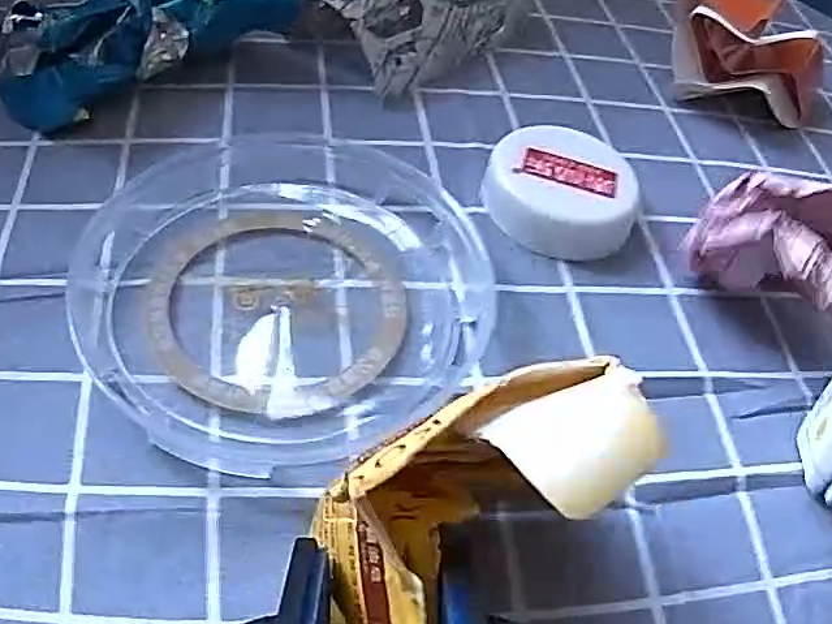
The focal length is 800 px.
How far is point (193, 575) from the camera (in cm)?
13.7
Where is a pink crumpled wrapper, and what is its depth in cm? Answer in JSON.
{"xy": [804, 246], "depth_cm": 15.8}
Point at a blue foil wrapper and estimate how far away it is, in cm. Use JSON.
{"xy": [126, 44], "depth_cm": 19.7}
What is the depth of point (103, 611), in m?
0.130
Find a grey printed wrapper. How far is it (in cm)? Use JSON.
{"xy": [432, 18], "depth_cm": 21.8}
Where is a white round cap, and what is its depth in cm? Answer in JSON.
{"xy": [565, 190], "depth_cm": 18.6}
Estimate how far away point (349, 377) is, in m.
0.164
